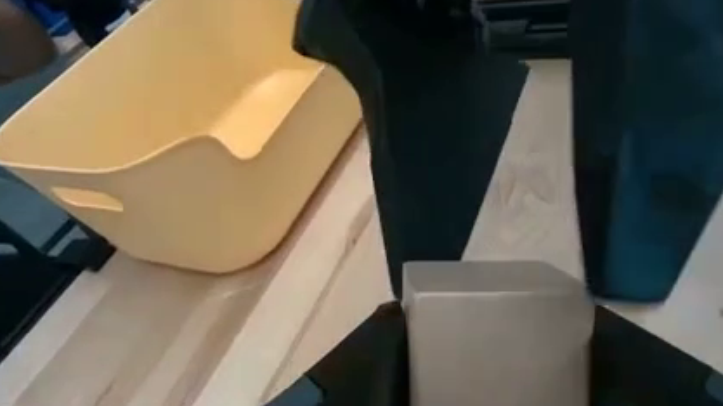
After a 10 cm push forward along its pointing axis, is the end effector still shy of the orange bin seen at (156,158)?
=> yes
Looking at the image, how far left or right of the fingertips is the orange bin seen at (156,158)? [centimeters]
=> 16.1 to the left
